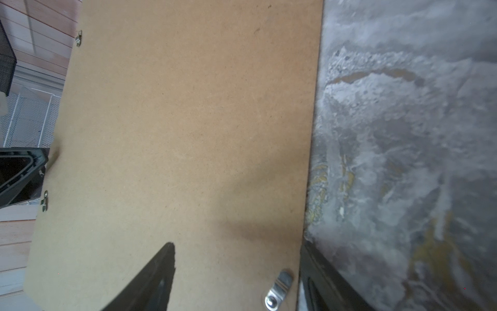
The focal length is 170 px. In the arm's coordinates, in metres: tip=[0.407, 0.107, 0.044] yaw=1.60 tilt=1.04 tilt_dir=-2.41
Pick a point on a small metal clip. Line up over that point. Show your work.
Small metal clip: at (44, 202)
Going straight down, the gripper lands at: (257, 245)
Offset right in the picture ≈ -0.377 m
Offset up in the picture ≈ 0.023 m
Picture right, in the arm's axes = (cos(yaw), sin(yaw)) = (cos(1.60), sin(1.60)) = (-0.029, 1.000)
Picture up, in the arm's axes = (-sin(yaw), cos(yaw)) = (-1.000, -0.029)
Move = offset right · picture right + offset up · picture up = -0.377 · (-0.029, 1.000) + 0.023 · (-1.000, -0.029) = (-0.012, -0.378) m
New position = tip + move = (0.407, 0.107) + (-0.012, -0.378) = (0.395, -0.271) m
Distance to move = √((-0.012)² + (-0.378)²) = 0.378 m
Already lined up (within 0.02 m)? 0.378 ≥ 0.02, so no
